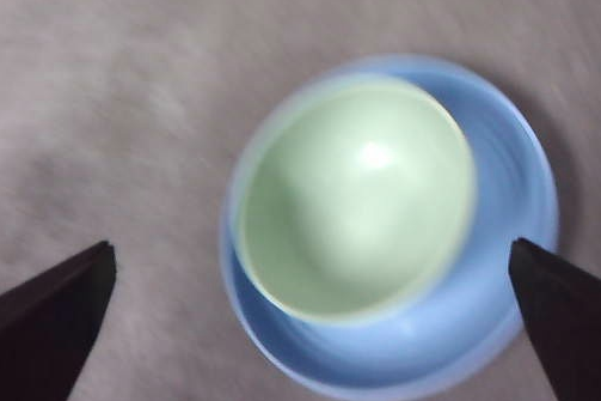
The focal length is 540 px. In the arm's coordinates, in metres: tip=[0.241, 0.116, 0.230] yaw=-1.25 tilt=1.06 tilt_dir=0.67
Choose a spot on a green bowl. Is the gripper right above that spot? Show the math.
Green bowl: at (356, 201)
Spot straight below the gripper: (522, 387)
Error right in the image ~ -0.077 m
Error up in the image ~ 0.111 m
Image right, in the arm's axes = (cos(yaw), sin(yaw)) = (cos(-1.25), sin(-1.25)) = (0.315, -0.949)
Image up, in the arm's axes = (-sin(yaw), cos(yaw)) = (0.949, 0.315)
Move = error right * image right + error up * image up = -0.077 * (0.315, -0.949) + 0.111 * (0.949, 0.315) = (0.081, 0.108) m
Target = tip + move = (0.241, 0.116) + (0.081, 0.108) = (0.322, 0.224) m
Distance to move = sqrt(0.081**2 + 0.108**2) = 0.135 m
Lined up (within 0.02 m)? 0.135 >= 0.02, so no
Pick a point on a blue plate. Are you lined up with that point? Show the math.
Blue plate: at (404, 356)
Spot straight below the gripper: (522, 387)
Error right in the image ~ -0.059 m
Error up in the image ~ 0.019 m
Image right, in the arm's axes = (cos(yaw), sin(yaw)) = (cos(-1.25), sin(-1.25)) = (0.315, -0.949)
Image up, in the arm's axes = (-sin(yaw), cos(yaw)) = (0.949, 0.315)
Move = error right * image right + error up * image up = -0.059 * (0.315, -0.949) + 0.019 * (0.949, 0.315) = (-0.001, 0.062) m
Target = tip + move = (0.241, 0.116) + (-0.001, 0.062) = (0.240, 0.178) m
Distance to move = sqrt((-0.001)**2 + 0.062**2) = 0.062 m
Lined up (within 0.02 m)? 0.062 >= 0.02, so no
